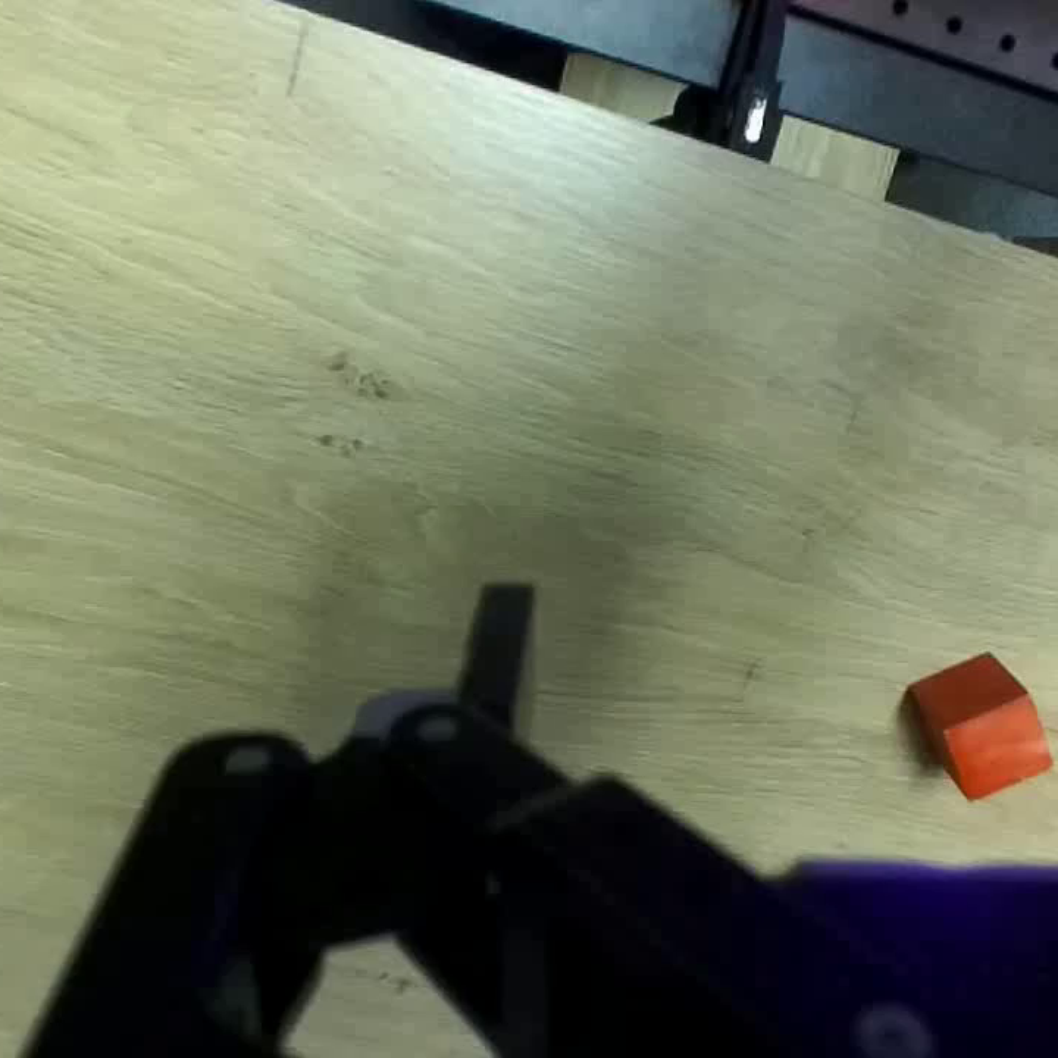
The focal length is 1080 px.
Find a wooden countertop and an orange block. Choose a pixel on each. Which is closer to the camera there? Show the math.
Wooden countertop: at (124, 415), depth ≈ 40.8 cm
Orange block: at (980, 725), depth ≈ 45.9 cm
Comparison: 40.8 < 45.9
Closer: wooden countertop
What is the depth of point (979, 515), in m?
0.460
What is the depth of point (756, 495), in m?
0.446
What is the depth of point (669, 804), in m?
0.488
